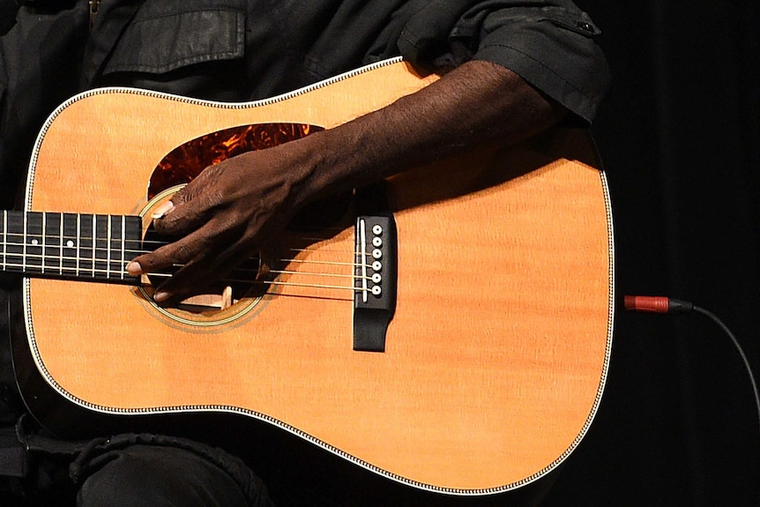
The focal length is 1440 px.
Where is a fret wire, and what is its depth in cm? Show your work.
Position in the image: (108, 248)
Edges: (108, 215), (108, 277)
Span in the image = 277 - 215 = 62 px
Actual span: about 5.3 cm
Depth = focal length * actual span / span in the image = 1440 * 5.3 / 62 = 123.1 cm
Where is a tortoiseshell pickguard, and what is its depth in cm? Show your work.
Position in the image: (220, 150)
Edges: (152, 175), (321, 127)
Span in the image = sqrt((321 - 152)^2 + (175 - 127)^2) = 176 px
Actual span: about 15.7 cm
Depth = focal length * actual span / span in the image = 1440 * 15.7 / 176 = 128.5 cm
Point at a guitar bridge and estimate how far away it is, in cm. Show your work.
Position in the image: (375, 281)
Edges: (369, 350), (378, 216)
Span in the image = sqrt((378 - 369)^2 + (350 - 216)^2) = 134 px
Actual span: about 11.9 cm
Depth = focal length * actual span / span in the image = 1440 * 11.9 / 134 = 127.9 cm
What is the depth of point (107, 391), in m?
1.240
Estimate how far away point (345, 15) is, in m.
1.390
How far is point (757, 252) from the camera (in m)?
1.670
